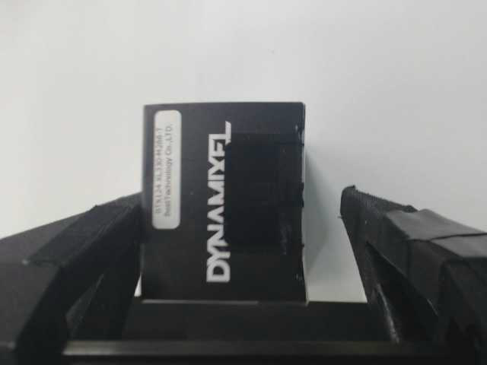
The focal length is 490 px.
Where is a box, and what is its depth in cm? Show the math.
Location: (222, 189)
Opposite edges: (223, 103), (223, 299)
Span in pixels = 299 - 103 = 196 px
Physical span ≈ 5.7 cm
Depth = focal length * physical span / span in pixels = 490 * 5.7 / 196 = 14.2 cm
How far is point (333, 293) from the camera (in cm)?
19.4
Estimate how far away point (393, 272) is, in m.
0.136
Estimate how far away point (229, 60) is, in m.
0.207
